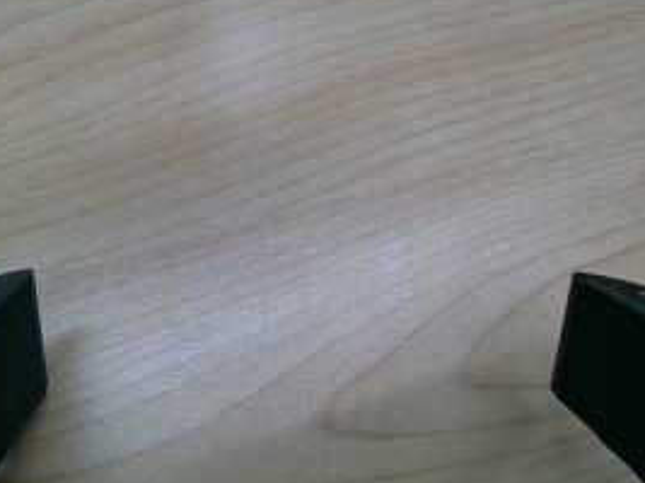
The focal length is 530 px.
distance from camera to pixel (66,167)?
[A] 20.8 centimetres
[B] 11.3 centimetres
B
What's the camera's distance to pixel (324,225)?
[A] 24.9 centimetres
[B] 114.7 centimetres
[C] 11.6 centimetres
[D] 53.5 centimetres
C
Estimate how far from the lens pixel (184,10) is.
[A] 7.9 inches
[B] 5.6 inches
B
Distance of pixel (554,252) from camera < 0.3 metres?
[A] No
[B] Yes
B
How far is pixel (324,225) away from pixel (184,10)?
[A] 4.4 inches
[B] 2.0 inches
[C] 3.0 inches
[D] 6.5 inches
C
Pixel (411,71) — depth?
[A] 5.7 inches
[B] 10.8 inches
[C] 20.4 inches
A
